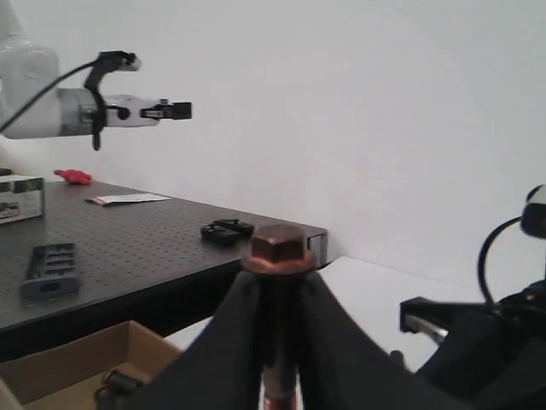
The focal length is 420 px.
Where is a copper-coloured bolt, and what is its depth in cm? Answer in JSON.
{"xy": [279, 252], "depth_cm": 10.2}
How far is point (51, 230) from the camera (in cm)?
91.9
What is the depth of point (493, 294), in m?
0.748
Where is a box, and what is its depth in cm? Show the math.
Pixel: (21, 192)
Opposite edges: (22, 176), (22, 219)
Apparent span = 219 - 176 = 43 px
Actual span ~ 9.9 cm
Distance = focal length * actual span / apparent span = 420 * 9.9 / 43 = 96.7 cm
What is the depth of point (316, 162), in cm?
96.4
